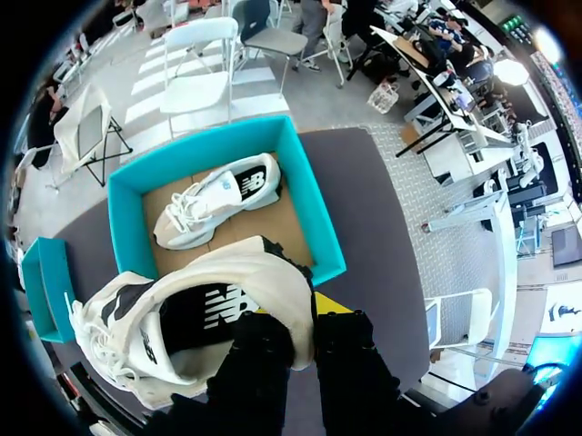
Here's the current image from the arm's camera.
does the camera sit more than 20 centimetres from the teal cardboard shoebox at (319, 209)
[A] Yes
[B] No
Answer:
A
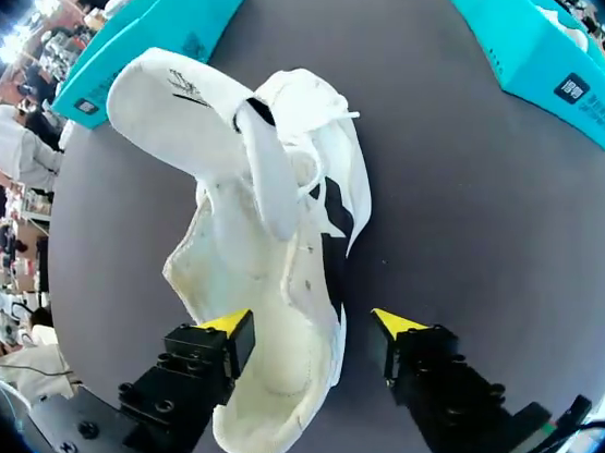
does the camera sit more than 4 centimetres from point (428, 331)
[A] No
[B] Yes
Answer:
B
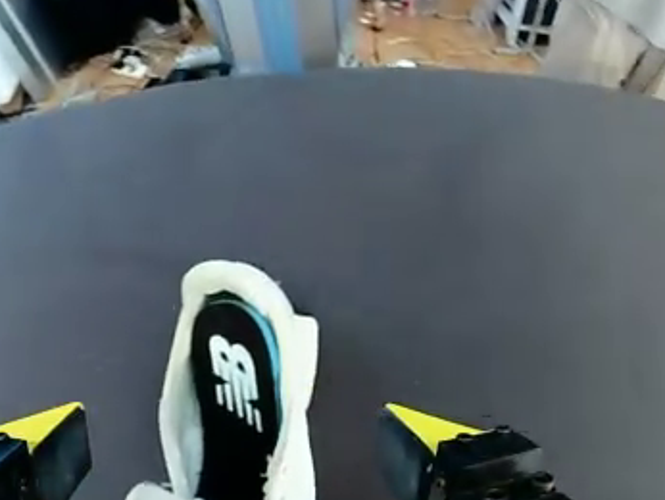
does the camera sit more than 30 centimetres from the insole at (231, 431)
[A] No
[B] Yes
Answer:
A
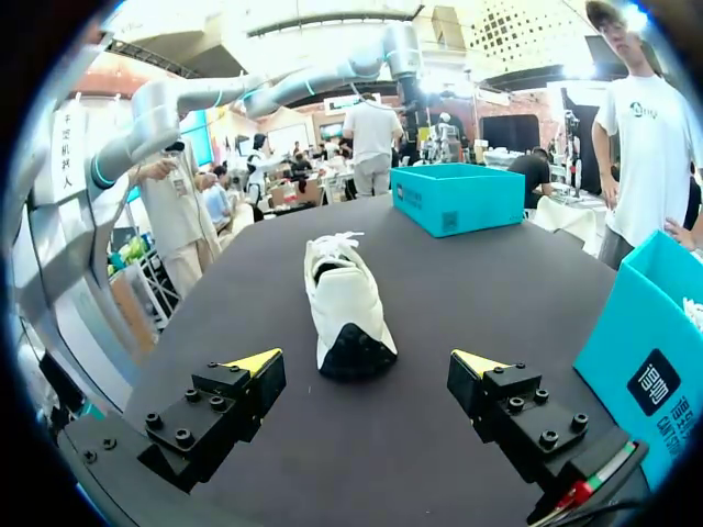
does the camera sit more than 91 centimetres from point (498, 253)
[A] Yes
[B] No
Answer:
B
